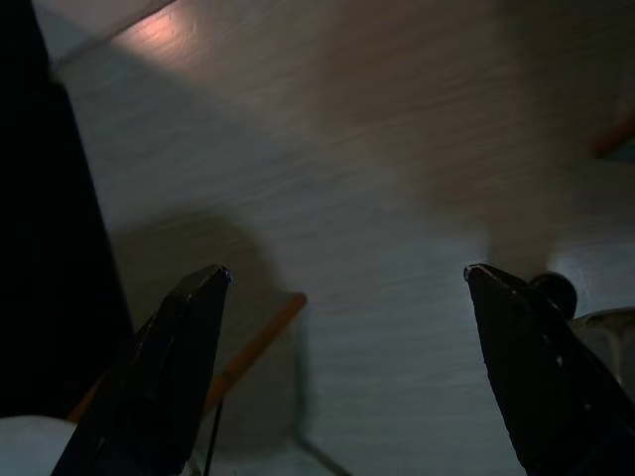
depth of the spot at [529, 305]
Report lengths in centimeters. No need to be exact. Approx. 8 cm
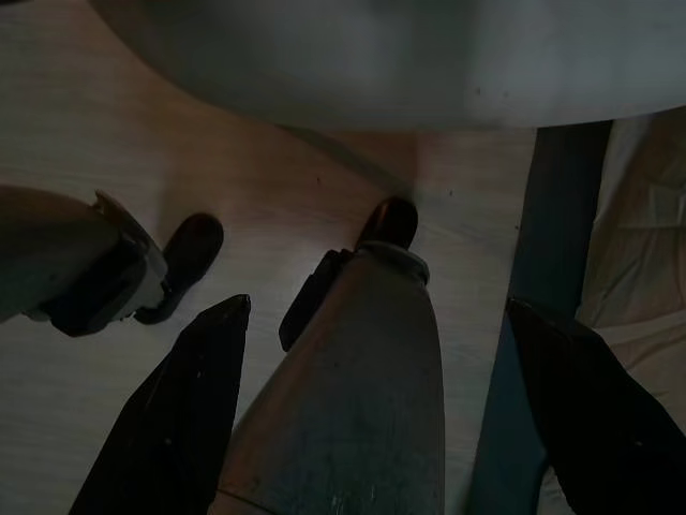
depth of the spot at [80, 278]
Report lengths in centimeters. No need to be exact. Approx. 32 cm
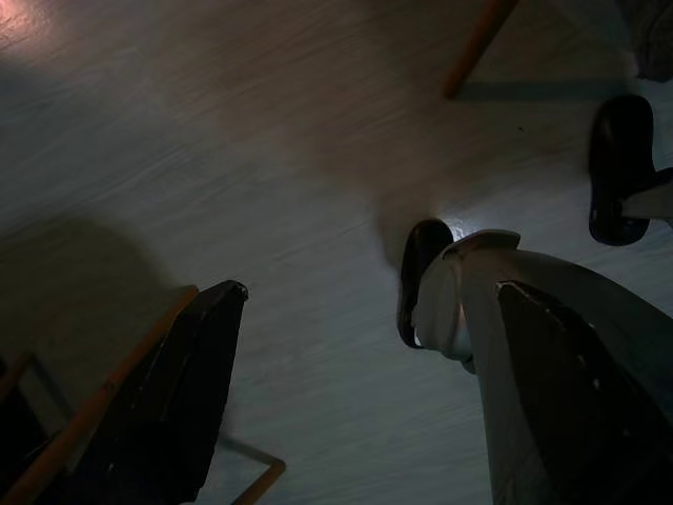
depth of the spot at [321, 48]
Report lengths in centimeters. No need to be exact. Approx. 57 cm
